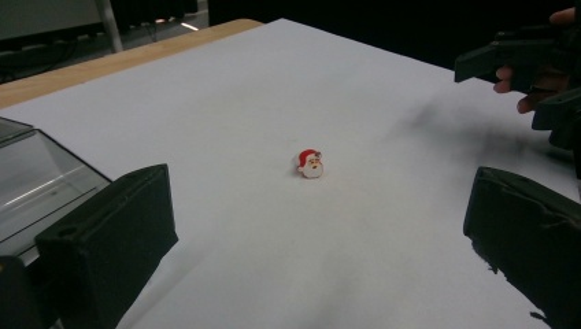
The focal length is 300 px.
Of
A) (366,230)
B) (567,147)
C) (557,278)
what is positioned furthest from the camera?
(567,147)

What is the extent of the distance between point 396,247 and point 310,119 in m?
0.17

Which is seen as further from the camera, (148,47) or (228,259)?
(148,47)

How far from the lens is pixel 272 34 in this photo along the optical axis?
1.748 ft

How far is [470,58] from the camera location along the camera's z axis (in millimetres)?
282

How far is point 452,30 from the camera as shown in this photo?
74.1 cm

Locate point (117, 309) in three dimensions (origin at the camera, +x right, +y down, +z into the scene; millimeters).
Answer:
(-38, 31, 64)

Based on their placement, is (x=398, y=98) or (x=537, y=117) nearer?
(x=537, y=117)

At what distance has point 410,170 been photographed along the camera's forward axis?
28.6 centimetres

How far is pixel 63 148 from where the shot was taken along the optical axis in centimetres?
19.5

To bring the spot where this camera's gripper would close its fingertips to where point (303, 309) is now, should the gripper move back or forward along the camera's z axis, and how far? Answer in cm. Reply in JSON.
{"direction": "forward", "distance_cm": 6.5}

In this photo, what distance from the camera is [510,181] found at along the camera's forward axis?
7.3 cm

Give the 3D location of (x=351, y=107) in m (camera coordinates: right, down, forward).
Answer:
(0.075, -0.070, 0.365)

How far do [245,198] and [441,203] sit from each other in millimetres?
168

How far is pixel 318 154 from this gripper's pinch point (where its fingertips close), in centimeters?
14.3

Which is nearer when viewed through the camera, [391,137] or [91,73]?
[391,137]

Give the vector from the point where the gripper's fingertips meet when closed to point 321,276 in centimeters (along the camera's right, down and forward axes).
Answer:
(1.1, 6.6, 8.2)

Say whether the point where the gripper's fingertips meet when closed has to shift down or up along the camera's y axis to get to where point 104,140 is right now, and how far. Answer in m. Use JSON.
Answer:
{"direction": "up", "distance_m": 0.030}

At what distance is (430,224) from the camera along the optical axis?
0.782ft

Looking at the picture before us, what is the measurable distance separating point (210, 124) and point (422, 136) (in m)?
0.23

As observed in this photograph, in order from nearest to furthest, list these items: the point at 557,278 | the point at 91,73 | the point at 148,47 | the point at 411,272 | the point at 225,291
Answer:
the point at 557,278, the point at 225,291, the point at 411,272, the point at 91,73, the point at 148,47

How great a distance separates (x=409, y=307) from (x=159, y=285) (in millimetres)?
155

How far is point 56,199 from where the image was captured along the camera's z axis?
21.8cm

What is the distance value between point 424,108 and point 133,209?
1.256 ft

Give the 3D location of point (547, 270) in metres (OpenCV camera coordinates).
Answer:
(0.054, 0.022, 0.062)

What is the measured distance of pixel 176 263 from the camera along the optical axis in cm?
19.1

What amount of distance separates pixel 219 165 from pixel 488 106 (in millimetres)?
369
